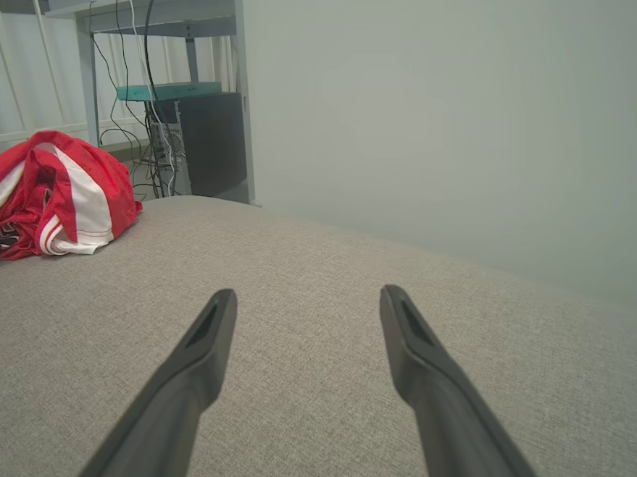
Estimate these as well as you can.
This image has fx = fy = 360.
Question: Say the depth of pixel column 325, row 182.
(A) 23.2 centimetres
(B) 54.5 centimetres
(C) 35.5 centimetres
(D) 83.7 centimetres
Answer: (D) 83.7 centimetres

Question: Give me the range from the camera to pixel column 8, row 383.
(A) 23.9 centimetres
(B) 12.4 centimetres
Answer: (A) 23.9 centimetres

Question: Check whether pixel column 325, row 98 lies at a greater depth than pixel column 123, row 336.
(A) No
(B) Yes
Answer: (B) Yes

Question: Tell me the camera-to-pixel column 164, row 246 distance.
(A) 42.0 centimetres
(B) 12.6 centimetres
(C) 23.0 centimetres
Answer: (A) 42.0 centimetres

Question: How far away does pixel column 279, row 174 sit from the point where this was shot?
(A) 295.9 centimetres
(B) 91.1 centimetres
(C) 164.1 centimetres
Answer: (B) 91.1 centimetres

